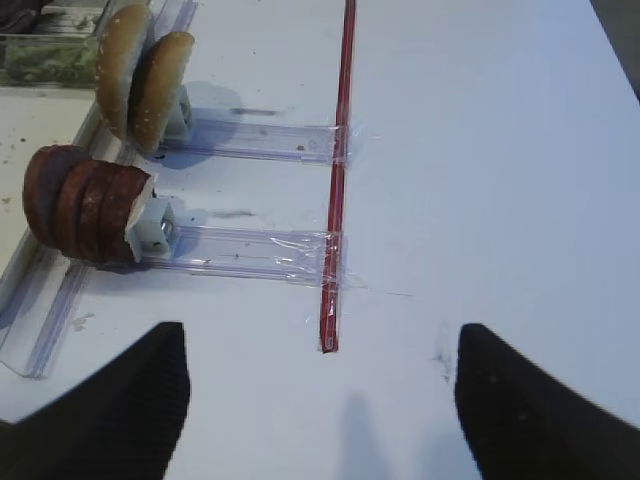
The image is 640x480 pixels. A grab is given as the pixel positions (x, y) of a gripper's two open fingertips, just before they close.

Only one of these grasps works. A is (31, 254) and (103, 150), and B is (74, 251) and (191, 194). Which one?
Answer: A

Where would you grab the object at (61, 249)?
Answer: [[21, 241], [170, 179]]

